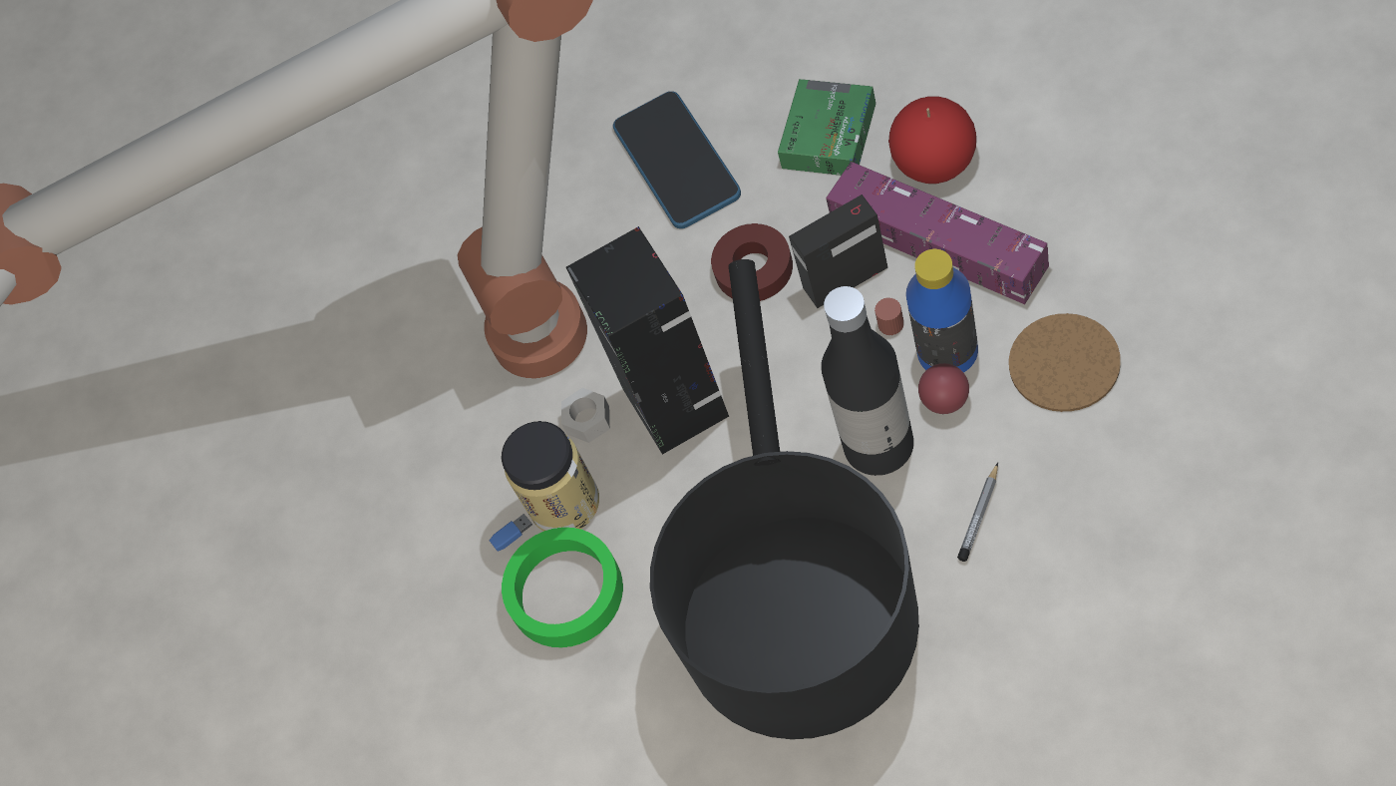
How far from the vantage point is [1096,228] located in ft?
5.698

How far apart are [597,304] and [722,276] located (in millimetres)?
238

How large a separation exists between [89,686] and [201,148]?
50.0 cm

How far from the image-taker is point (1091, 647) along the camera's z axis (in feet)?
5.108

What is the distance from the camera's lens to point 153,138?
1541mm

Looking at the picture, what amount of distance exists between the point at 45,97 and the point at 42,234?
52.2 cm

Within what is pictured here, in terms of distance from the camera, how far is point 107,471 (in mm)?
1814

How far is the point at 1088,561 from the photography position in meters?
1.592

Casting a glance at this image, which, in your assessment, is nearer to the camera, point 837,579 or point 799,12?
point 837,579

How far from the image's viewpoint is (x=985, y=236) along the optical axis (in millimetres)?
1708

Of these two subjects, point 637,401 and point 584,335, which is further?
point 584,335

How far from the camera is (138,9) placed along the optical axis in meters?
2.086

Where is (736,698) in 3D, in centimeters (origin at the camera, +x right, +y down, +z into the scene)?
(2.9, 23.1, 150.2)

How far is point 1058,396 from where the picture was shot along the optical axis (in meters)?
1.662

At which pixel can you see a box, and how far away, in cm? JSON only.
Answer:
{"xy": [649, 338], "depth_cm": 156.5}

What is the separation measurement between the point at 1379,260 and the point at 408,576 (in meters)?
0.865

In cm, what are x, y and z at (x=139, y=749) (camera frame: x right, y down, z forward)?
(-47.1, 30.0, 167.3)

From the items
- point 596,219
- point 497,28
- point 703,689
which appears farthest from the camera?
point 596,219
